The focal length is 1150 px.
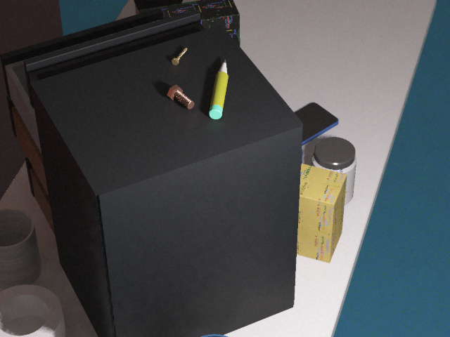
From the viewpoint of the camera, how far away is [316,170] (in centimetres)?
174.8

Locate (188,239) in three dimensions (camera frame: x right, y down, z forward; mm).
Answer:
(-48, 94, 1513)

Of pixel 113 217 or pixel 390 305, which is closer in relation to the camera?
pixel 113 217

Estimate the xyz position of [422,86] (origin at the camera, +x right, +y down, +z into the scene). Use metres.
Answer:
(0.566, -0.236, 3.282)

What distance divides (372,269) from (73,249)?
1281 mm

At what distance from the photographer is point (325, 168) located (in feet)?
5.957

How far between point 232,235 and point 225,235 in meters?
0.012

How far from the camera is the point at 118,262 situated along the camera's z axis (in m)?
1.478

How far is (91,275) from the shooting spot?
158.2cm

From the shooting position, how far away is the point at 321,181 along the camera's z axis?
1.731 metres

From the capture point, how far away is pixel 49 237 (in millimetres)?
1832

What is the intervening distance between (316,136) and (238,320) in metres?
0.443

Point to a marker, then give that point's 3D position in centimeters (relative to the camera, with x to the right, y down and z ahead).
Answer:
[219,93], at (-0.8, -9.8, 149.5)

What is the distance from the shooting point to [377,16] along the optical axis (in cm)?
225.2

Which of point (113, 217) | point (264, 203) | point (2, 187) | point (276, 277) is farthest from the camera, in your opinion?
point (2, 187)

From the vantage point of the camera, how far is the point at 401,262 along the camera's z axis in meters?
2.796

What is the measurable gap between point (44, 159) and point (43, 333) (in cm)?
24.8

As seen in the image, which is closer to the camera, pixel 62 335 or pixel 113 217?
pixel 113 217
